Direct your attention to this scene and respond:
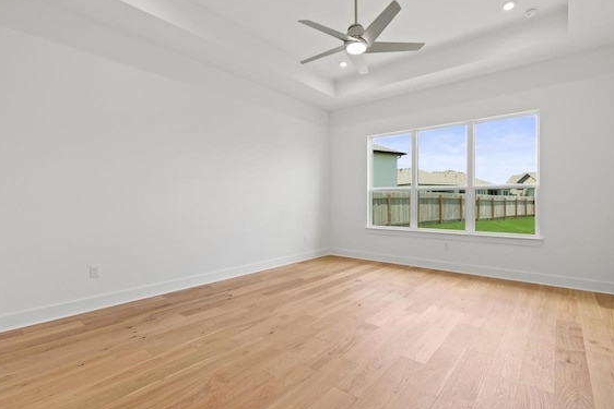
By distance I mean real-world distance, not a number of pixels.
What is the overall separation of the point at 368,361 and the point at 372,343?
0.90 feet

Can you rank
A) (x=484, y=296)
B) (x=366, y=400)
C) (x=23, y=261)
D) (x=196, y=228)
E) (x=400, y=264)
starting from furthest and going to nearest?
(x=400, y=264)
(x=196, y=228)
(x=484, y=296)
(x=23, y=261)
(x=366, y=400)

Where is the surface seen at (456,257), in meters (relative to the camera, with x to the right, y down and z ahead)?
(2.27, 0.82, 4.41)

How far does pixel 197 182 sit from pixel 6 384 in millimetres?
2508

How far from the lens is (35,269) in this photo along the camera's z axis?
2.76 meters

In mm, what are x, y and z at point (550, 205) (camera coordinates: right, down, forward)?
(3104, 16, 3646)

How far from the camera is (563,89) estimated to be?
3.57m

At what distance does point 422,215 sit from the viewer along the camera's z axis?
4945 millimetres

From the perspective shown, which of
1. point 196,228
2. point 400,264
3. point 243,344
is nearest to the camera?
point 243,344

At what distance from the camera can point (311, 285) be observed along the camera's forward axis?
3.81 metres

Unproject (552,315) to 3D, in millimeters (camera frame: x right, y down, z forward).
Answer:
(2306, 1048, 2668)

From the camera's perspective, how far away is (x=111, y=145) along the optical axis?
10.5ft

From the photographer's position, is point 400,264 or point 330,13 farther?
point 400,264

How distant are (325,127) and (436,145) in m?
2.16

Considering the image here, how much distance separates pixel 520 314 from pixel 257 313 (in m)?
2.51

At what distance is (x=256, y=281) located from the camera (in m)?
4.02

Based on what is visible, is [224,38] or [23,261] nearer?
[23,261]

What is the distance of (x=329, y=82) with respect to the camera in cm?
509

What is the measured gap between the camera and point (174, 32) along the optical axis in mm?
3253

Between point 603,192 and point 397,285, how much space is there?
262 cm

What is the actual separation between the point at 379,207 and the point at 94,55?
4477 millimetres

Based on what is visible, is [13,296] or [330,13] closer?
[13,296]

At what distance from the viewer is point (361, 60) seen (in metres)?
3.10
